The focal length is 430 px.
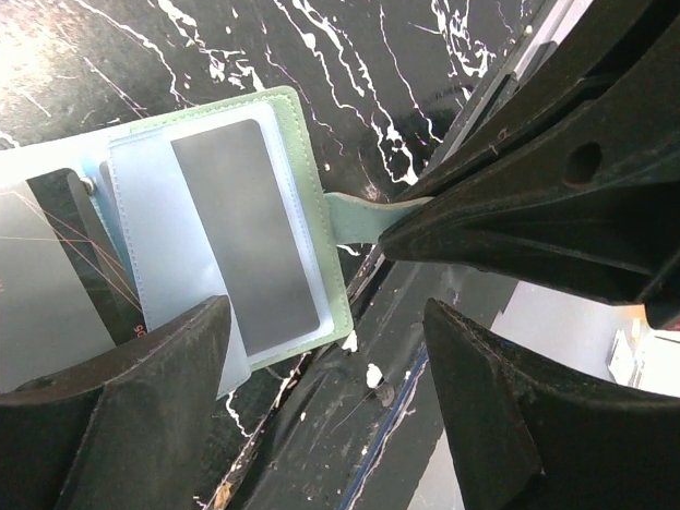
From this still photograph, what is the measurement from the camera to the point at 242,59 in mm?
180

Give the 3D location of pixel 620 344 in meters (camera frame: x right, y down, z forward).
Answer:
(0.374, 0.120, 0.571)

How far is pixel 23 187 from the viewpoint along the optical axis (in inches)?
4.84

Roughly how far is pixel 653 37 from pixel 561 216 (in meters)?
0.045

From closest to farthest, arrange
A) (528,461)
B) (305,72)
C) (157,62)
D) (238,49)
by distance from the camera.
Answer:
(528,461), (157,62), (238,49), (305,72)

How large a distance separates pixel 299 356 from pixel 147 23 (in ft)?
0.506

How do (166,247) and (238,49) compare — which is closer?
(166,247)

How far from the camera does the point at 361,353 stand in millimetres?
243

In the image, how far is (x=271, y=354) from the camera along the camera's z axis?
159 mm

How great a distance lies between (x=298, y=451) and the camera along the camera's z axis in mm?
216

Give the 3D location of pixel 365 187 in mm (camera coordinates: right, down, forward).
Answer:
(14, -36, 233)

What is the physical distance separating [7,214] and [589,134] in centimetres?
15.1

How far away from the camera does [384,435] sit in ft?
0.835

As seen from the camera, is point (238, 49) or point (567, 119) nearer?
point (567, 119)

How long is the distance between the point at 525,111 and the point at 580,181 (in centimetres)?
2.9

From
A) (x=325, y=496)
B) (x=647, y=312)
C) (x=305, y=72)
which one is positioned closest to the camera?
(x=647, y=312)

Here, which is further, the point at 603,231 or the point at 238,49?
the point at 238,49

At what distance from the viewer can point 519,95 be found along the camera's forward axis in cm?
11.3

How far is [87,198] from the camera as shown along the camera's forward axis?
135mm

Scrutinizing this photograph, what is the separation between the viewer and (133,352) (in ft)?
0.299

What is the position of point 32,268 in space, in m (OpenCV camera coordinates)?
(-0.093, 0.004, 0.125)

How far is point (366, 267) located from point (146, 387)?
6.55 inches

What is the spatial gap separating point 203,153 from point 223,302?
0.048 m
